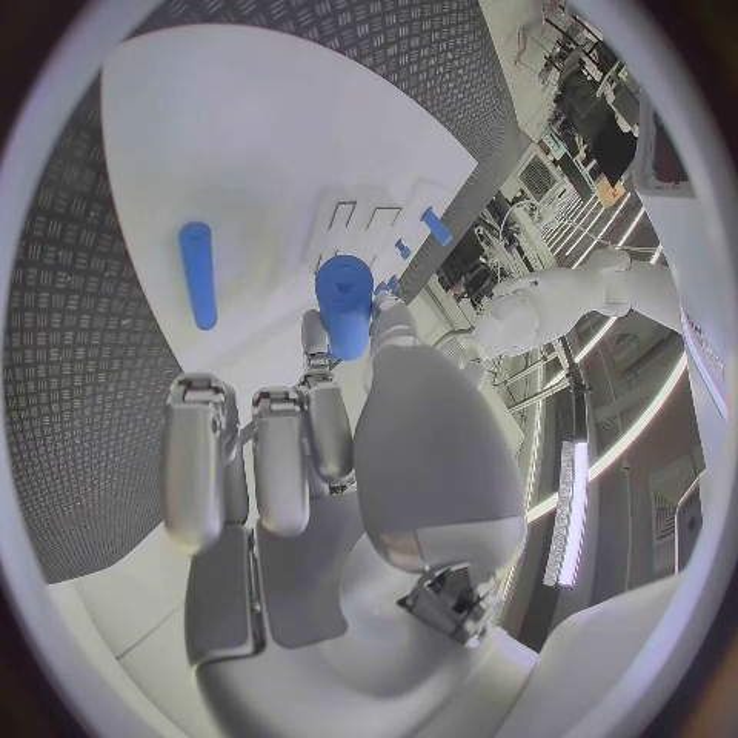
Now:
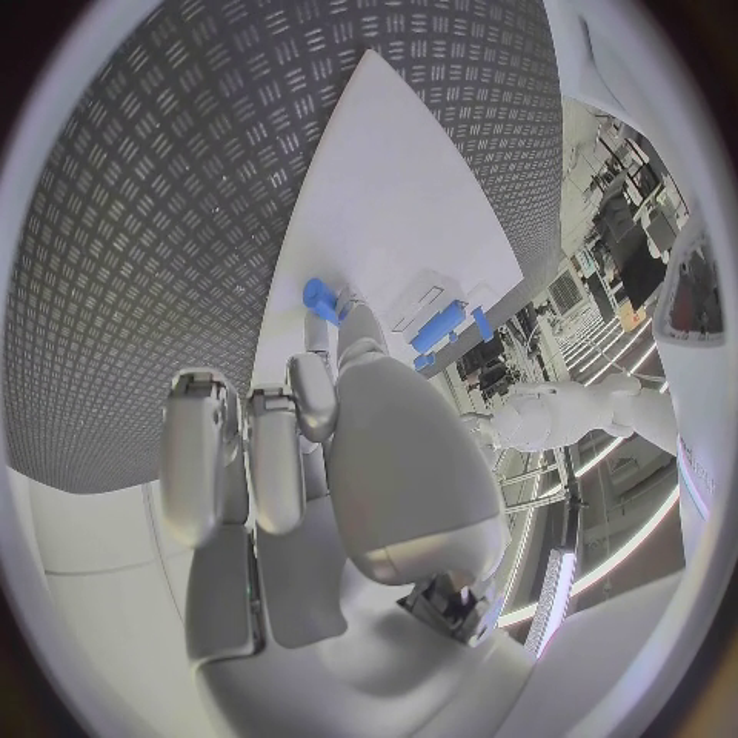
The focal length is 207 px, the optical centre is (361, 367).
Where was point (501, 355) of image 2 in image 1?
[482, 257]
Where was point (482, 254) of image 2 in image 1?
[402, 146]
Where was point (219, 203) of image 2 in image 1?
[67, 275]
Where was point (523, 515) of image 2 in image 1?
[532, 409]
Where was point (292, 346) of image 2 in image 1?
[212, 341]
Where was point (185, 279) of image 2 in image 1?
[81, 346]
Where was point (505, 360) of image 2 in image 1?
[486, 261]
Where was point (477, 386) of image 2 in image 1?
[464, 295]
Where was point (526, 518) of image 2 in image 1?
[536, 411]
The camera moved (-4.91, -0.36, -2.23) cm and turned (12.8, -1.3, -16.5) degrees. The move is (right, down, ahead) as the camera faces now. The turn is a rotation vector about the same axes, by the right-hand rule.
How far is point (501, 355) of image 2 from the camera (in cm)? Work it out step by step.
In image 1: (482, 257)
Lens distortion: too large to triangulate
Depth ≈ 155.6 cm
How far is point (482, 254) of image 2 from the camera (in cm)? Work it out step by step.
In image 1: (402, 146)
Lens distortion: too large to triangulate
Depth ≈ 17.1 cm
